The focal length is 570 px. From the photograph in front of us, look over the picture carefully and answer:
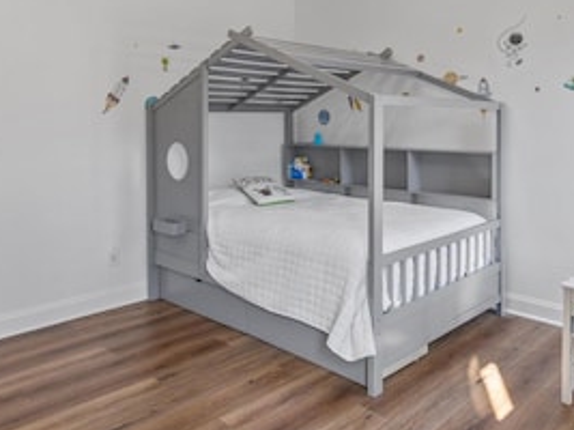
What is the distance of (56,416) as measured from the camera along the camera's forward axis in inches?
101

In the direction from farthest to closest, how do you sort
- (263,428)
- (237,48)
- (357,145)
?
(357,145) > (237,48) > (263,428)

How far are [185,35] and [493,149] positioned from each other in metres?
2.25

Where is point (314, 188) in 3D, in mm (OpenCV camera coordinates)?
(223, -243, 4423)

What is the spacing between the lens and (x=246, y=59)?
326 centimetres

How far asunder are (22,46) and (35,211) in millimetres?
974

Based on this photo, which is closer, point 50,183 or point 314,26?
point 50,183

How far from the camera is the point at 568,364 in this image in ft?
8.23

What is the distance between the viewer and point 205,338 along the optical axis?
3.33m

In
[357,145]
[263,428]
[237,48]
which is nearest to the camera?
[263,428]

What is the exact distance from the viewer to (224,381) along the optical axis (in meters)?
2.82

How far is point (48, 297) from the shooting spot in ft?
11.6

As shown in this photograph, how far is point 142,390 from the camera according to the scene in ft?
9.05

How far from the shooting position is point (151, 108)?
12.3 feet

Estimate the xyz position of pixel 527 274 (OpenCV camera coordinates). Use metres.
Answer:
(1.48, 0.33, 3.56)

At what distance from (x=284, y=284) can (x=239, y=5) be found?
241cm

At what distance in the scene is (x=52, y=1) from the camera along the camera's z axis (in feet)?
10.7

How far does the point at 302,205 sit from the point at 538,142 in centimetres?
150

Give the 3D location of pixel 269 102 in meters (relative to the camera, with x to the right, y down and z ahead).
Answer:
(-0.13, -0.91, 4.34)

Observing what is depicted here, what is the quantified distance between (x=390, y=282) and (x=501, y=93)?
1.58m

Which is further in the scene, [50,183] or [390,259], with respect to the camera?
[50,183]

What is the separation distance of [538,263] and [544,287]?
14cm
